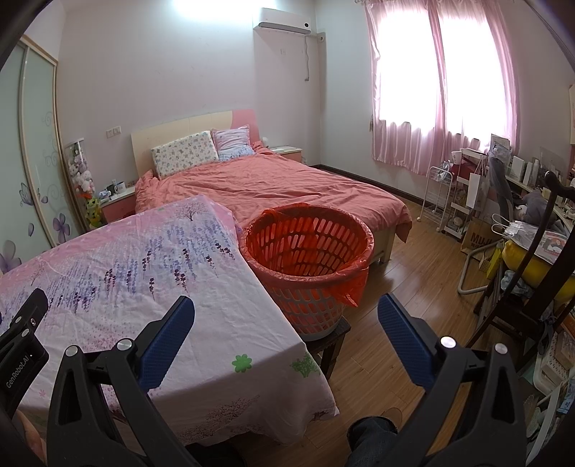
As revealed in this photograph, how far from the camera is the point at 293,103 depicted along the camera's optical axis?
2.686m

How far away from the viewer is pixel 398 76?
68.94 inches

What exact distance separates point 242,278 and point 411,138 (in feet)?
7.878

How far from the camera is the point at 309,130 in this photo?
3.023m

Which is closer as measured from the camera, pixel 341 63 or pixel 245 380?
pixel 245 380

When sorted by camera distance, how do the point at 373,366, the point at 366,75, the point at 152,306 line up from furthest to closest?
the point at 366,75, the point at 373,366, the point at 152,306

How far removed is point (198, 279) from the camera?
1.077 ft

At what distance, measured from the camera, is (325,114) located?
9.519 feet

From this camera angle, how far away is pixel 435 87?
1468mm

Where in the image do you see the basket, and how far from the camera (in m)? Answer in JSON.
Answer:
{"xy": [306, 252], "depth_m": 0.610}

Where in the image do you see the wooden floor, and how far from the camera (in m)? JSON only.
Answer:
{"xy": [395, 273], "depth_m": 1.324}

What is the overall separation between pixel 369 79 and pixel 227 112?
5.834ft

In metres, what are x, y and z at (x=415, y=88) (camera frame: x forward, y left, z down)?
(1.656, -1.339, -1.530)

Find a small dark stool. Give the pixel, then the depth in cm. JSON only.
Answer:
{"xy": [334, 341], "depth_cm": 53.2}

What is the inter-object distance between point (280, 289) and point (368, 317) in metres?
0.890

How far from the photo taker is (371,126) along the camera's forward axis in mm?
2388

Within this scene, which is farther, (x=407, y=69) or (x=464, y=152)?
(x=407, y=69)

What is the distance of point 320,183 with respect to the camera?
144.4cm

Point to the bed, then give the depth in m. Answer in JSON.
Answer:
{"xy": [273, 187], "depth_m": 1.432}

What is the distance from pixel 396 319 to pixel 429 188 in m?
2.478

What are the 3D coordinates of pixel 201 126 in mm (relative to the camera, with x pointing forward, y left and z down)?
(2086, 940, -1169)
